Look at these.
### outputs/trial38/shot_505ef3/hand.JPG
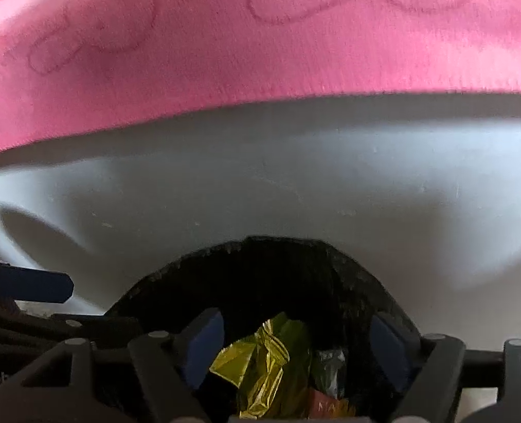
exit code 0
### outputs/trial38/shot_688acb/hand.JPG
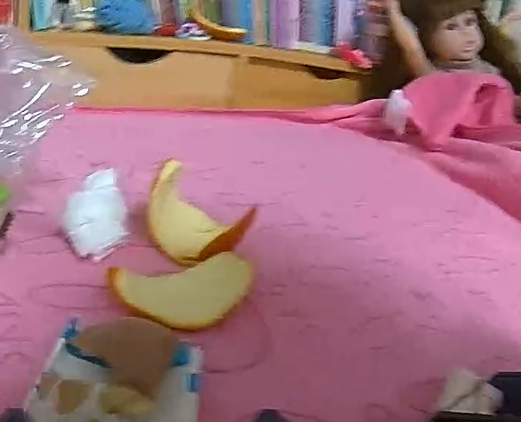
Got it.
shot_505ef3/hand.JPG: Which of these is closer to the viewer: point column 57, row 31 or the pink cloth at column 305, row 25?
The pink cloth at column 305, row 25
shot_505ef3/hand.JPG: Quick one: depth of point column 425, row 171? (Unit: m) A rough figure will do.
0.24 meters
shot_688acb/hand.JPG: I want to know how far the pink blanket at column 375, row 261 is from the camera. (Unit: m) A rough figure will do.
0.35 meters
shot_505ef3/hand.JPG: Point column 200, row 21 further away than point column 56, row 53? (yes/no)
No
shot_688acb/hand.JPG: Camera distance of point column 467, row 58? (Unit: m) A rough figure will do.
0.64 meters
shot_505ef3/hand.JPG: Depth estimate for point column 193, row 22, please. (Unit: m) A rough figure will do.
0.15 meters
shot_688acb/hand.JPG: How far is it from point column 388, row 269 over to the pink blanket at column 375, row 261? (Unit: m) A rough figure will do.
0.01 meters
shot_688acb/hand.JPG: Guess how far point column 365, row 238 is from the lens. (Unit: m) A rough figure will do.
0.38 meters
